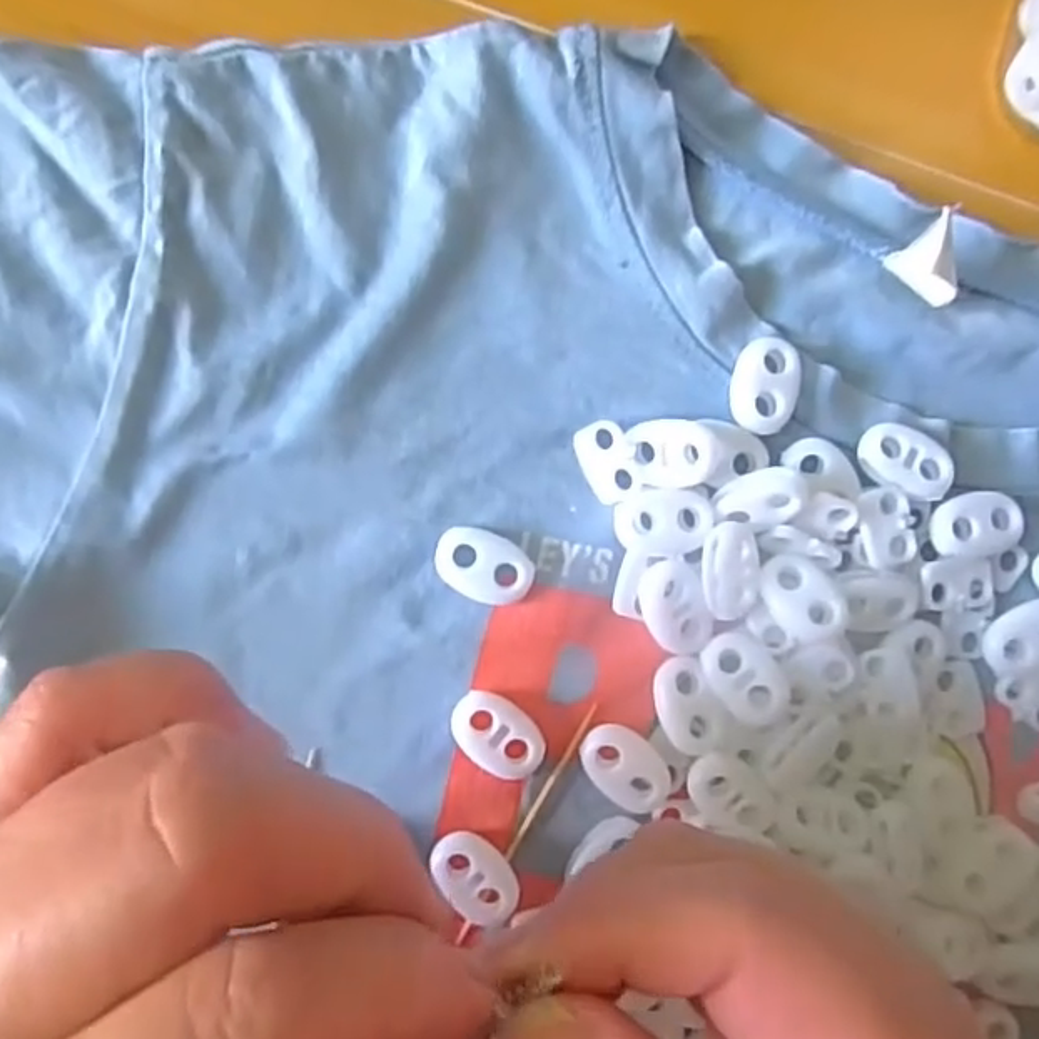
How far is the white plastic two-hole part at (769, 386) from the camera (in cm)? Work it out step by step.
Edges: (765, 337), (765, 435)
Real span ≈ 2.3 cm
Span in the image = 435 − 337 = 98 px
Focal length ≈ 940 px
Depth = focal length × real span ÷ span in the image = 940 × 2.3 ÷ 98 = 22.1 cm
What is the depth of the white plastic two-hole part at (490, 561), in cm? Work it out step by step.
Edges: (434, 566), (534, 566)
Real span ≈ 2.3 cm
Span in the image = 534 − 434 = 100 px
Depth = focal length × real span ÷ span in the image = 940 × 2.3 ÷ 100 = 21.6 cm
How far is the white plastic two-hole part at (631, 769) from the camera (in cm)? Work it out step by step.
Edges: (589, 731), (662, 803)
Real span ≈ 2.3 cm
Span in the image = √((662 − 589)² + (803 − 731)²) = 103 px
Depth = focal length × real span ÷ span in the image = 940 × 2.3 ÷ 103 = 21.0 cm
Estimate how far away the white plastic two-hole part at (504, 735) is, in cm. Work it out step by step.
Edges: (456, 704), (537, 769)
Real span ≈ 2.4 cm
Span in the image = √((537 − 456)² + (769 − 704)²) = 104 px
Depth = focal length × real span ÷ span in the image = 940 × 2.4 ÷ 104 = 21.7 cm
